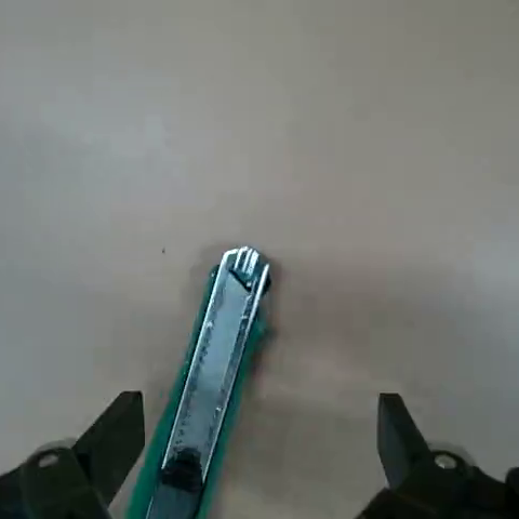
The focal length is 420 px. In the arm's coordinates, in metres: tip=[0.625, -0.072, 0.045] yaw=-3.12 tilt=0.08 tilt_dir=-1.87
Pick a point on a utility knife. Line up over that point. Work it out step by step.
Utility knife: pixel (214, 373)
Where the gripper would land: (266, 368)
Offset right in the picture ≈ -0.022 m
Offset up in the picture ≈ 0.002 m
Picture right, in the arm's axes = (cos(yaw), sin(yaw)) = (cos(-3.12), sin(-3.12)) = (-1.000, -0.022)
Picture up, in the arm's axes = (-sin(yaw), cos(yaw)) = (0.022, -1.000)
Move = offset right * picture right + offset up * picture up = -0.022 * (-1.000, -0.022) + 0.002 * (0.022, -1.000) = (0.022, -0.002) m
New position = tip + move = (0.625, -0.072) + (0.022, -0.002) = (0.647, -0.074) m
Distance to move = sqrt(0.022^2 + (-0.002)^2) = 0.022 m
Already lined up (within 0.02 m)? 0.022 >= 0.02, so no
